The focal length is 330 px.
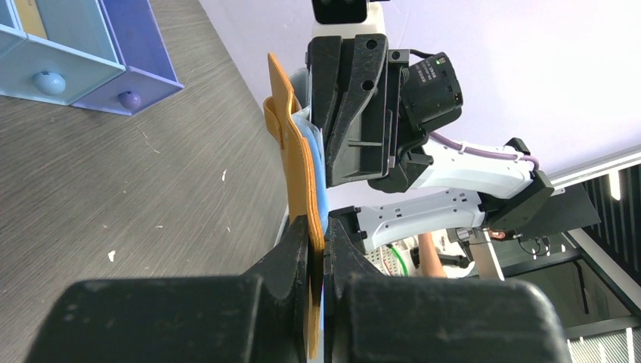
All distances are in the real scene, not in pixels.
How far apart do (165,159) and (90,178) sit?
4.20 inches

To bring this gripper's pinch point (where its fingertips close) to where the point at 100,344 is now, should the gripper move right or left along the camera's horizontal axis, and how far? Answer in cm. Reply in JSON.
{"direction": "left", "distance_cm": 1.7}

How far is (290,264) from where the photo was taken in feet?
0.290

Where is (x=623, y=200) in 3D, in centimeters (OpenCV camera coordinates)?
(310.9, 18.0, 331.1)

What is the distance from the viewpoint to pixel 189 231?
0.391m

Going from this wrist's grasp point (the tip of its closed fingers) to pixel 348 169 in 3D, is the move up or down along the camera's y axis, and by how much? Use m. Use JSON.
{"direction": "up", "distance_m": 0.027}

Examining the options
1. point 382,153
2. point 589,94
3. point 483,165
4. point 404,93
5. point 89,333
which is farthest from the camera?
point 589,94

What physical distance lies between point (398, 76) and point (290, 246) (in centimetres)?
19.1

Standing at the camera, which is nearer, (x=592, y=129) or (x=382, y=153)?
(x=382, y=153)

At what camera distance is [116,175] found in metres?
0.324

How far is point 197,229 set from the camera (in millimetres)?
407

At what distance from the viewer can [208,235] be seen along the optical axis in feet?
1.379

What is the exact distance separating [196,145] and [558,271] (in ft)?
16.347

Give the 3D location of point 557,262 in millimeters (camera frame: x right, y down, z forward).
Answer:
(2933, 985, 4001)

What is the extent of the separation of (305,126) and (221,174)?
37.9cm

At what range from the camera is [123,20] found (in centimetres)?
36.4

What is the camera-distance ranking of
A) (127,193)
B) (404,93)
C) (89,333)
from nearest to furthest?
(89,333)
(404,93)
(127,193)

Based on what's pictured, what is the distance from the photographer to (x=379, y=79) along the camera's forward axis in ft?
0.767

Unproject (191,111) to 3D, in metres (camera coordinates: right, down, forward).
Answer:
(-0.193, -0.106, 0.487)

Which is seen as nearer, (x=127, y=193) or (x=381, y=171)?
(x=381, y=171)

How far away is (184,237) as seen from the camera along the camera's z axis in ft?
1.249

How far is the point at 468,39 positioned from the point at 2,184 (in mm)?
766

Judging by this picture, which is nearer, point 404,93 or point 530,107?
point 404,93

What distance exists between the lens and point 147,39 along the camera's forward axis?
35.7 cm

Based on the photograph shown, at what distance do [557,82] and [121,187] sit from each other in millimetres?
851

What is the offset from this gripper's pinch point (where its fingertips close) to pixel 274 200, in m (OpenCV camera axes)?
(-0.088, 0.017, 0.488)

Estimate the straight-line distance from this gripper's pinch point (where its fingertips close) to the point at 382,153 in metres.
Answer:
0.107
